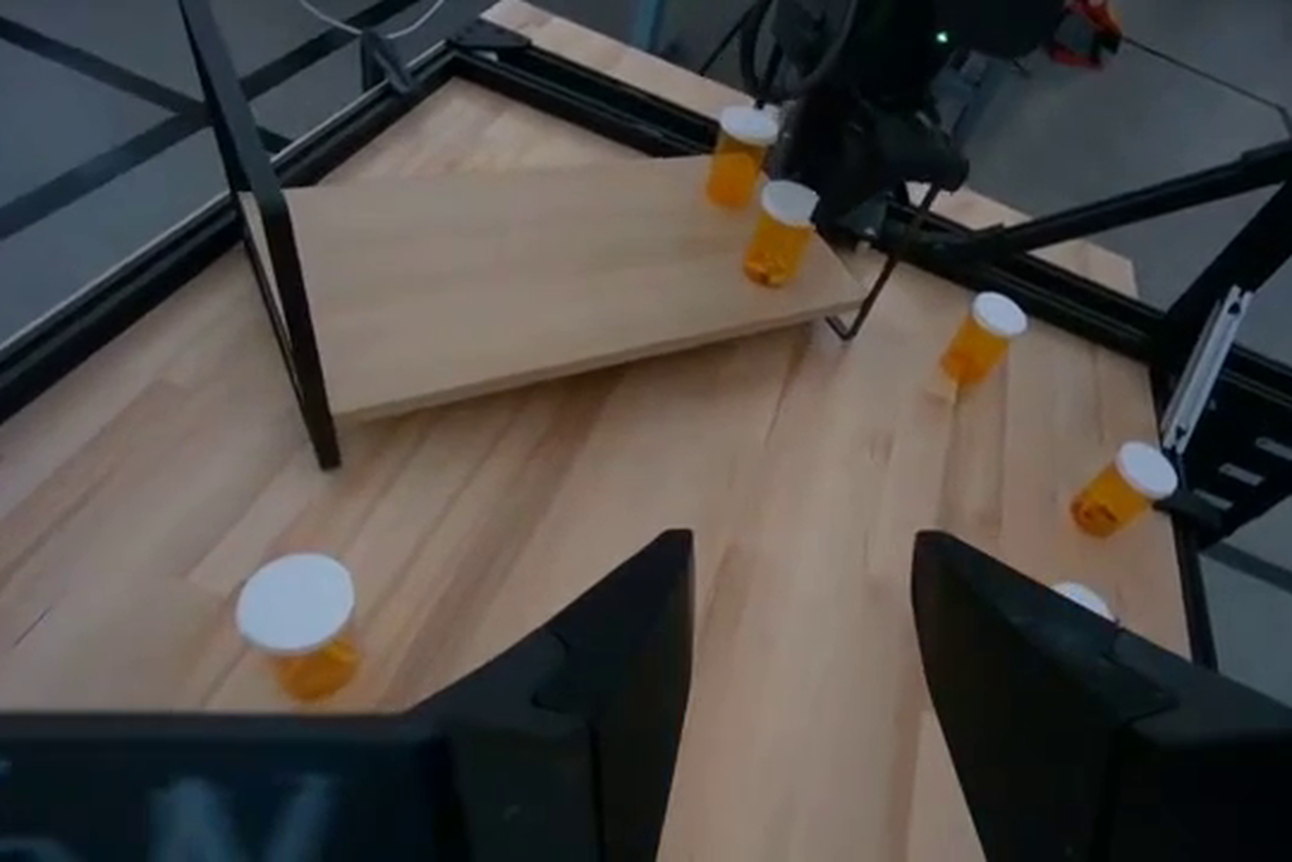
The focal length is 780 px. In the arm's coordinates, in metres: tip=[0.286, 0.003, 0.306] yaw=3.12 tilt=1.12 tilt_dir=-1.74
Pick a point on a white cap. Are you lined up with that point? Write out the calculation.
White cap: pixel (295, 606)
Going straight down, the gripper lands: below the picture
Error right in the picture ≈ -0.138 m
Error up in the picture ≈ 0.108 m
Picture right, in the arm's axes = (cos(yaw), sin(yaw)) = (cos(3.12), sin(3.12)) = (-1.000, 0.022)
Picture up, in the arm's axes = (-sin(yaw), cos(yaw)) = (-0.022, -1.000)
Move = error right * picture right + error up * picture up = -0.138 * (-1.000, 0.022) + 0.108 * (-0.022, -1.000) = (0.136, -0.111) m
Goal = tip + move = (0.286, 0.003) + (0.136, -0.111) = (0.422, -0.108) m
Distance to move = sqrt(0.136^2 + (-0.111)^2) = 0.176 m
Lined up (within 0.02 m)? 0.176 >= 0.02, so no
